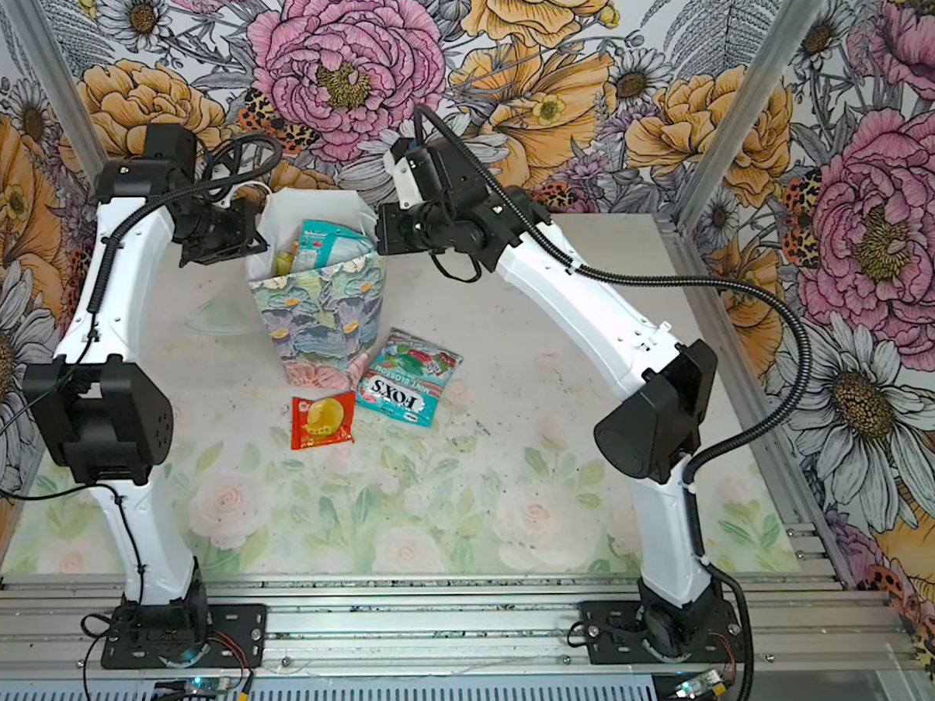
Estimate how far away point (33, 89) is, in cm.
96.5
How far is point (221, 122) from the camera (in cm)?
109.9
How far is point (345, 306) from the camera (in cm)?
83.4
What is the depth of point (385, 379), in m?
0.965
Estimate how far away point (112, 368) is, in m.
0.495
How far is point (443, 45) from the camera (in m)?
0.990
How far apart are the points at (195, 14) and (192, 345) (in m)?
0.552
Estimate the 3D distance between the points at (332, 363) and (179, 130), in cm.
41.9
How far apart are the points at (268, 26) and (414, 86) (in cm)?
26.6
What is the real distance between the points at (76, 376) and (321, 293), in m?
0.356
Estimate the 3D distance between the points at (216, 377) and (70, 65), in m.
0.589
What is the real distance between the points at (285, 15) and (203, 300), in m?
0.528
